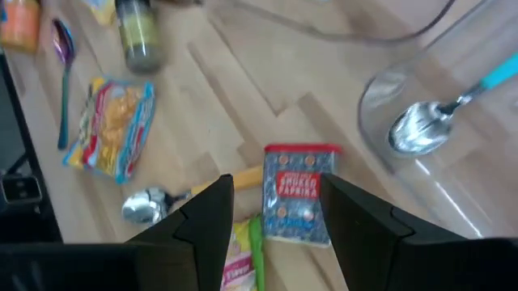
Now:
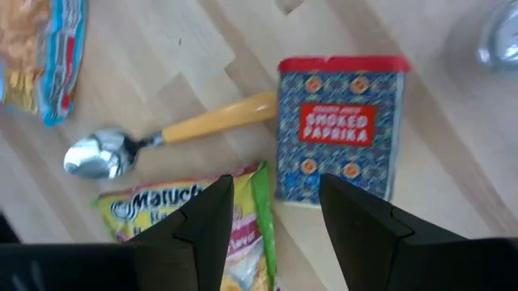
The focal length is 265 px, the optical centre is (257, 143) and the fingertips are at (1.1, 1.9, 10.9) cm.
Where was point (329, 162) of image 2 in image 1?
[295, 210]
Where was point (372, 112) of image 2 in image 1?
[318, 177]
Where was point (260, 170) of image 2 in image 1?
[255, 219]
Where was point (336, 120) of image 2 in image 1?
[298, 181]
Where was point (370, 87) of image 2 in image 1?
[316, 162]
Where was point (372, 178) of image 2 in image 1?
[321, 221]
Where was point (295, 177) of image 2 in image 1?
[273, 219]
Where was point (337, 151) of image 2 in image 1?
[299, 202]
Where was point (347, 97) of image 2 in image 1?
[303, 167]
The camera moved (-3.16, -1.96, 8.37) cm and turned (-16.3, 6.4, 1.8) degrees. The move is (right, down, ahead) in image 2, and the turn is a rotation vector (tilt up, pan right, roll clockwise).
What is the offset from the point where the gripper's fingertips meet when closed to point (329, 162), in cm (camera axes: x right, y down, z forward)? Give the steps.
Same point in image 1: (295, 210)
Lens distortion: small
Without the rotation = (295, 210) rotated by (16.3, -6.4, -1.8) degrees = (265, 132)
Disparity in x = 265 − 329 = -64 px
Pixels from centre = 265 − 257 = 8 px
Depth = (focal length × move right − pixels from centre × move ahead) ÷ disparity = (265 × (-3.16) − 8 × 8.37) ÷ (-64) = (-837.4 − 66.96) ÷ (-64) = -904.36 ÷ (-64) = 14.1 cm
Right of the camera = (x − centre x) × depth ÷ focal length = (329 − 257) × 14.1 ÷ 265 = 3.8 cm
Down from the camera = (y − centre y) × depth ÷ focal length = (162 − 143) × 14.1 ÷ 265 = 1.0 cm
Offset = (right, down, depth) − fingertips = (3.8, 1.0, 14.1) − (1.1, 1.9, 10.9) = (2.7, -0.9, 3.2) cm
Would the fingertips close on that exact spot? no
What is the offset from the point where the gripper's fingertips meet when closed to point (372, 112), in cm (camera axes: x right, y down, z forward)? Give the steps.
Same point in image 1: (318, 177)
Lens distortion: small
Without the rotation = (318, 177) rotated by (16.3, -6.4, -1.8) degrees = (287, 100)
Disparity in x = 287 − 372 = -85 px
Pixels from centre = 287 − 257 = 30 px
Depth = (focal length × move right − pixels from centre × move ahead) ÷ disparity = (265 × (-3.16) − 30 × 8.37) ÷ (-85) = (-837.4 − 251.1) ÷ (-85) = -1088.5 ÷ (-85) = 12.8 cm
Right of the camera = (x − centre x) × depth ÷ focal length = (372 − 257) × 12.8 ÷ 265 = 5.6 cm
Down from the camera = (y − centre y) × depth ÷ focal length = (112 − 143) × 12.8 ÷ 265 = -1.5 cm
Offset = (right, down, depth) − fingertips = (5.6, -1.5, 12.8) − (1.1, 1.9, 10.9) = (4.5, -3.4, 1.9) cm
Would the fingertips close on that exact spot? no
